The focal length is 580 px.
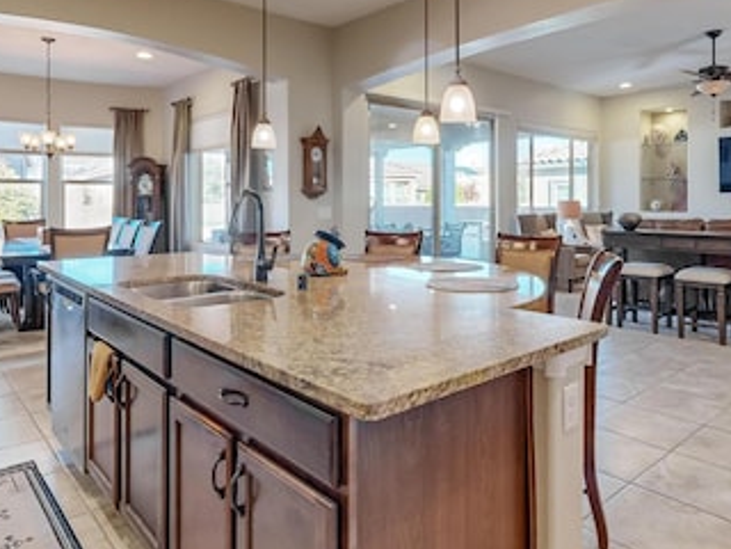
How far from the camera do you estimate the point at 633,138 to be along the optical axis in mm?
8677

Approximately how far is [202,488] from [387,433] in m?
0.77

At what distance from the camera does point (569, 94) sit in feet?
27.5

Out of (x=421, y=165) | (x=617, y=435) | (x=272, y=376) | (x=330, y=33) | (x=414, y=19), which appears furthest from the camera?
(x=421, y=165)

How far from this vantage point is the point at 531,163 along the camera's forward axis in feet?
26.8

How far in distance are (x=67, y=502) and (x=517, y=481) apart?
205 cm

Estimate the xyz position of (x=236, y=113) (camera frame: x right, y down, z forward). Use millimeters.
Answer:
(-1475, -1936, 6845)

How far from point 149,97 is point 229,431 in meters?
8.72

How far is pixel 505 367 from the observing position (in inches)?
50.2

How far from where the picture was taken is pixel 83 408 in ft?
8.96

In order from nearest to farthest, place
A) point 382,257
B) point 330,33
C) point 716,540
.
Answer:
point 716,540 → point 382,257 → point 330,33

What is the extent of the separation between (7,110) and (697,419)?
8.89 metres

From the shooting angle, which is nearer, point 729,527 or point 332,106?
point 729,527

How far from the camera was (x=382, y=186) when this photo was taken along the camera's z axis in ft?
23.1

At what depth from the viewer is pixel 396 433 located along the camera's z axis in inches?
48.4

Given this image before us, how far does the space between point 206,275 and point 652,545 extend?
84.4 inches

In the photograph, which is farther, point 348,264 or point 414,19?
point 414,19

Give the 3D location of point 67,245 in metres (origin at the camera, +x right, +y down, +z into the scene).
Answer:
(-2.67, -0.32, 5.70)

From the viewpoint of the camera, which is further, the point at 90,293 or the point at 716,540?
the point at 90,293

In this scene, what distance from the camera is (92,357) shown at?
8.02 feet

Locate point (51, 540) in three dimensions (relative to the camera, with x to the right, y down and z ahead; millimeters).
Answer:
(-1122, 946, 2449)

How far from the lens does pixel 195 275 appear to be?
2.84m

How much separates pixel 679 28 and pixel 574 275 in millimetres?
3253
